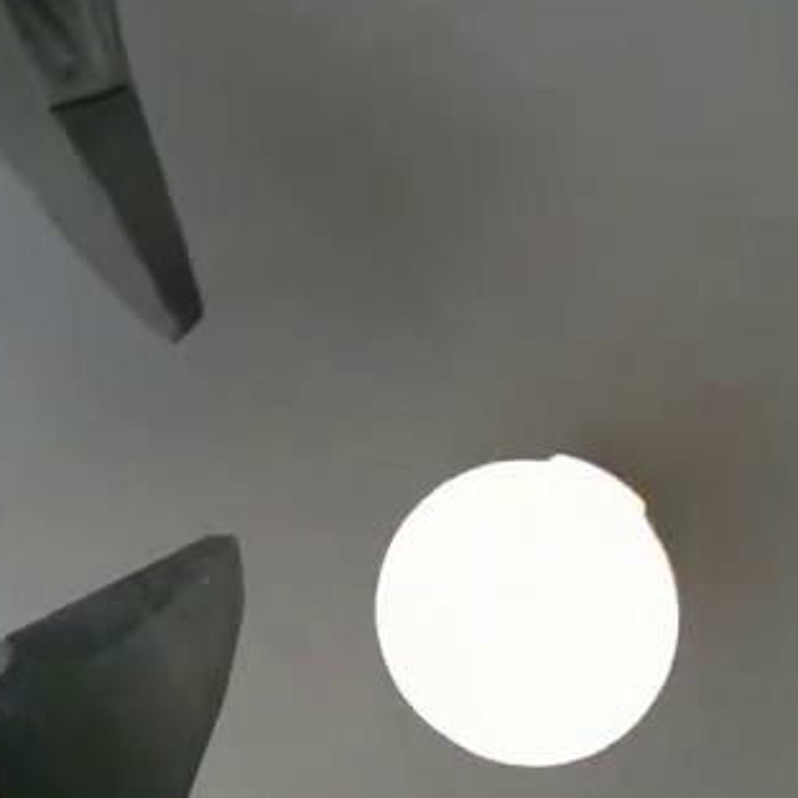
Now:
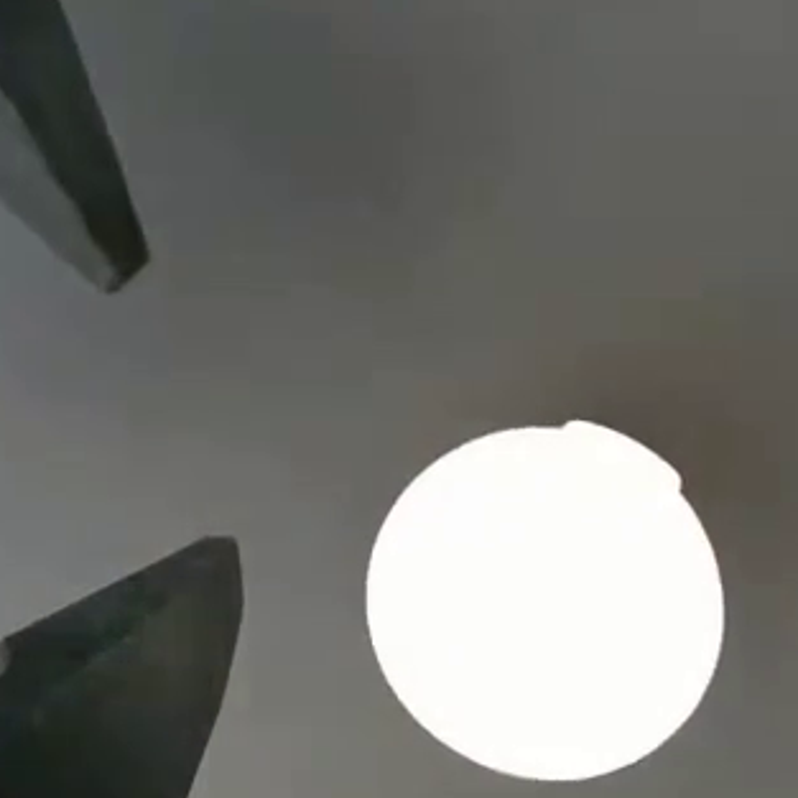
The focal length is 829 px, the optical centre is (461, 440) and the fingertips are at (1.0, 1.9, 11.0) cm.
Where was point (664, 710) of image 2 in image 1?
[629, 698]
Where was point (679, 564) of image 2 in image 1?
[638, 576]
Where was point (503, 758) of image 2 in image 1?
[490, 746]
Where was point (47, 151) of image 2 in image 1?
[131, 232]
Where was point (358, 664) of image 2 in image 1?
[364, 664]
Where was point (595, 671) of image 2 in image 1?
[559, 656]
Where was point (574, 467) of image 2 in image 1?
[556, 495]
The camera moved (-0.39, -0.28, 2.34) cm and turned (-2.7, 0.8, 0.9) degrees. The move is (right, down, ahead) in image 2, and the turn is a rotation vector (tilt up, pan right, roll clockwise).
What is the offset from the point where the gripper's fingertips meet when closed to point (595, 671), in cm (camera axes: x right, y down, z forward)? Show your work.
Match in image 1: (559, 656)
Lens distortion: small
With the camera's turn undone = (559, 656) rotated by (2.7, -0.8, -0.9) degrees = (549, 613)
Disparity in y = 613 - 671 = -58 px
Pixels from centre = 613 - 440 = 173 px
Depth = (focal length * move down - pixels from centre * move ahead) / disparity = (829 * (-0.28) - 173 * 2.34) / (-58) = (-232.12 - 404.82) / (-58) = -636.94 / (-58) = 11.0 cm
Right of the camera = (x - centre x) * depth / focal length = (595 - 461) * 11.0 / 829 = 1.8 cm
Down from the camera = (y - centre y) * depth / focal length = (671 - 440) * 11.0 / 829 = 3.1 cm
From the fingertips = (right, down, depth) - fingertips = (1.8, 3.1, 11.0) - (1.0, 1.9, 11.0) = (0.8, 1.2, 0.0) cm
Between the fingers? maybe
